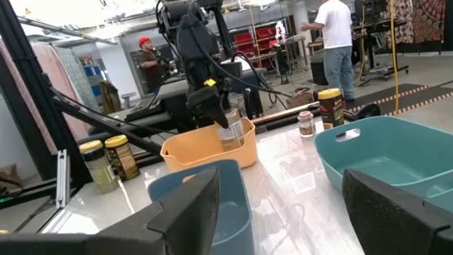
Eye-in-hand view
As the image shows it, is the yellow-lidded spice jar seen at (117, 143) left or right of the dark-blue bin seen at (232, 254)?
left
Direction in the image for moving the dark-blue bin seen at (232, 254) to the yellow-lidded spice jar? Answer up or down.
up
If a person carried the yellow-lidded spice jar to the dark-blue bin seen at (232, 254), would they be moving it farther from the camera or closer to the camera?
closer
